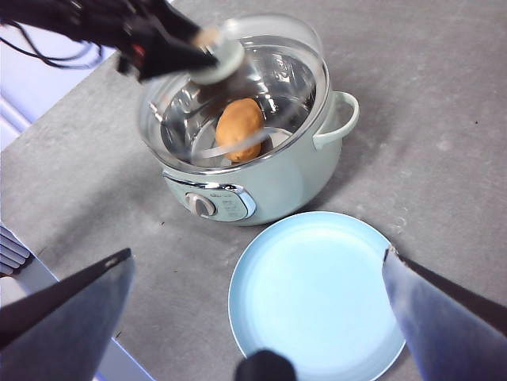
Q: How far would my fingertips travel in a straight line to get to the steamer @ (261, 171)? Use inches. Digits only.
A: 9.8
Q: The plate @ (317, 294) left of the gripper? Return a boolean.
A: false
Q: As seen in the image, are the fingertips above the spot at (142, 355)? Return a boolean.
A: true
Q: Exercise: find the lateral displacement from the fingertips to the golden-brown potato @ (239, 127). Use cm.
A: 2.5 left
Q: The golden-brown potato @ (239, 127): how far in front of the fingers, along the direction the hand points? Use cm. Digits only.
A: 34.1
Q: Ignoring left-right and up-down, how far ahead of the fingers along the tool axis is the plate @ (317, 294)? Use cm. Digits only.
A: 22.0
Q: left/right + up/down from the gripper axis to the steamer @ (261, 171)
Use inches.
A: 0.1 right / 1.8 down
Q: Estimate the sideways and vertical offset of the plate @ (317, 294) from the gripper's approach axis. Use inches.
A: 2.6 right / 7.3 down
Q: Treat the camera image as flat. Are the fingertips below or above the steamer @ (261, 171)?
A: below
